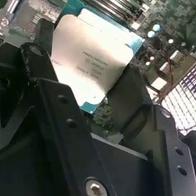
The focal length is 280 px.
I'd like the distance from the camera to the spot at (34, 67). ~97mm
Give the depth of the cpu at (93, 60) relative to the camera. ~144mm
Give me the depth of the socket at (32, 9). ~296mm
Find the depth of the spot at (74, 86). ~150mm
Could you work out the distance between the cpu at (93, 60) and the socket at (32, 9)? ~185mm
Give the depth of the spot at (173, 157) relative to the camera. ~92mm
Is the spot at (86, 172) nearer the camera than the spot at (62, 36) is? Write 1 for yes and 0 for no. 1
If I'm looking through this camera, how far away is the spot at (41, 57)? ~107mm
